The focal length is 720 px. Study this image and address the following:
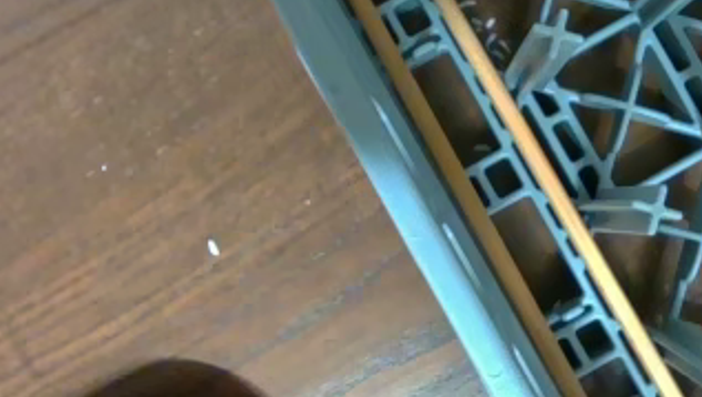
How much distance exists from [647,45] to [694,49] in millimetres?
23

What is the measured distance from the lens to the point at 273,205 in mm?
285

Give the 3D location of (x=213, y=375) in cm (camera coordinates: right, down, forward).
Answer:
(-5.2, 6.9, 28.8)

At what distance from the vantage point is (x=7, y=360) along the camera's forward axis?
11.77 inches

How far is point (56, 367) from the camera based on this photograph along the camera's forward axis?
0.972 feet

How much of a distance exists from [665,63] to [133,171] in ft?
0.673

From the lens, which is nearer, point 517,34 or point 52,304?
point 517,34

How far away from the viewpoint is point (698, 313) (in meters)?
0.261

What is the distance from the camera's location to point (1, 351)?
29.9cm

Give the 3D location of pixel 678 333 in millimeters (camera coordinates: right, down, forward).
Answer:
(117, 48, 244)

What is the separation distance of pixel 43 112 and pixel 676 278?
25.3cm

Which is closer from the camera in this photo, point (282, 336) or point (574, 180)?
point (574, 180)

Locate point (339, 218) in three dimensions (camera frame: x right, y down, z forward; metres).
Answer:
(-0.003, 0.008, 0.282)

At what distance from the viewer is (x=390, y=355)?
0.278 m

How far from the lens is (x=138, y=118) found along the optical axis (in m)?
0.293

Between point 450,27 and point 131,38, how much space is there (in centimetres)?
12.7

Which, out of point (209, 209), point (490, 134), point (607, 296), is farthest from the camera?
point (209, 209)

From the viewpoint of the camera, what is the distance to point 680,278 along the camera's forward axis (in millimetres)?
253

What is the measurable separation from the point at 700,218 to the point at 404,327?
118 millimetres

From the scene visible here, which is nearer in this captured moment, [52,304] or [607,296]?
[607,296]

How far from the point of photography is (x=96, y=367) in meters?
0.294

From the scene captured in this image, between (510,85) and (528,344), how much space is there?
9.2 cm

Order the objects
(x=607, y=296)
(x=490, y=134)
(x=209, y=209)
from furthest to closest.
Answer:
(x=209, y=209) → (x=490, y=134) → (x=607, y=296)
